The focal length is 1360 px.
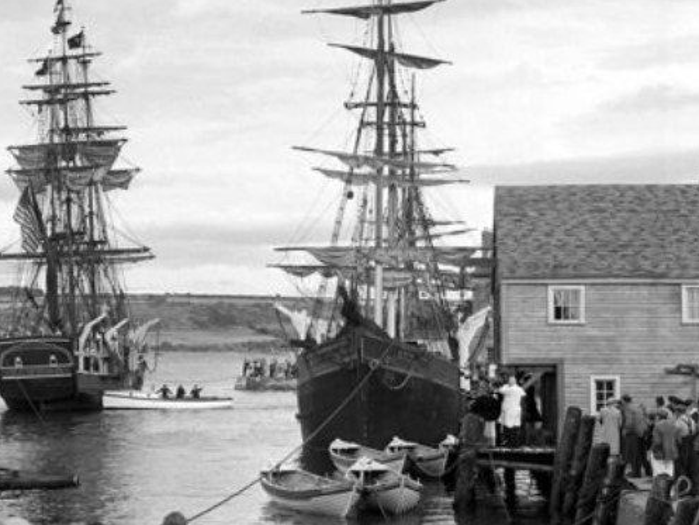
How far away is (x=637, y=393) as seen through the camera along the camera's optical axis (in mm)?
38851

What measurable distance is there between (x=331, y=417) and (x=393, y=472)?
12.0 meters

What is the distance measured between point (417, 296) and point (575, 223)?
35305 mm

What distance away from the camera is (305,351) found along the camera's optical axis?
55.4 metres

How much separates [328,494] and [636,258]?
12.3 meters

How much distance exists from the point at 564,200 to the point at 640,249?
11.1 feet

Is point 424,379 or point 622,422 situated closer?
point 622,422

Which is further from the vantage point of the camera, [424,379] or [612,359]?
[424,379]

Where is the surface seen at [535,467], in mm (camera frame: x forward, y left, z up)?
(34752, -4716, -5219)

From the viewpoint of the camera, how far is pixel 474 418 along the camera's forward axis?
37.1m

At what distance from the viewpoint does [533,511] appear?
3593 centimetres

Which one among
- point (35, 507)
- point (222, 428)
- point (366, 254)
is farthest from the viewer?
point (222, 428)

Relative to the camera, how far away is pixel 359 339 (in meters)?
49.8

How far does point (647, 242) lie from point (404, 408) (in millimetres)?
13166

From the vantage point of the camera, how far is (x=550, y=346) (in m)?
39.0

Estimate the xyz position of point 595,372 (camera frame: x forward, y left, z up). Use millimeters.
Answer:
(38888, -6985, -3116)

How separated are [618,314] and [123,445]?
3245 cm

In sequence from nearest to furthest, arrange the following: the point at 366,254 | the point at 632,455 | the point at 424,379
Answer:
the point at 632,455 → the point at 424,379 → the point at 366,254

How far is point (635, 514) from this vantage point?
2381 cm

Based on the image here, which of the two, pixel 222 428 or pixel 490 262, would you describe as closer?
pixel 490 262

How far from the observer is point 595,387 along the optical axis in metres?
39.1

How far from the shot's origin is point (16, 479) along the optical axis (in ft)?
39.4

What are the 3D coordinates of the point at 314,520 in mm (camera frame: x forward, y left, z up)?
(33603, 868, -6353)
